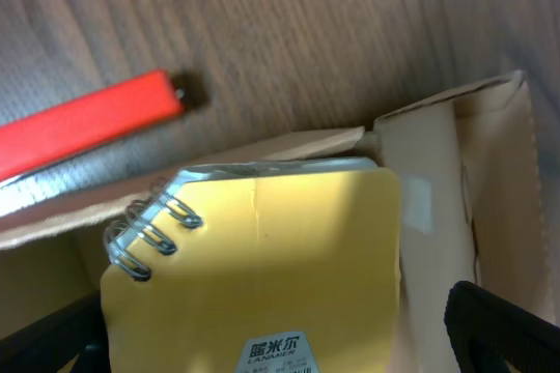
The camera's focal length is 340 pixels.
With only the camera's flash as light, would the orange box cutter receive more flash light than the yellow spiral-bound notebook?
Answer:
no
Reading the image from right to left, which do you come to first, the yellow spiral-bound notebook or the orange box cutter?
Answer:
the yellow spiral-bound notebook
Which side of the orange box cutter, right or left from the camera's view, is farther from the yellow spiral-bound notebook for a hand to reach in?
Answer:
left
If you swept your eyes up from the bottom edge of the picture, which of the yellow spiral-bound notebook or the orange box cutter would you come to first?
Answer:
the yellow spiral-bound notebook
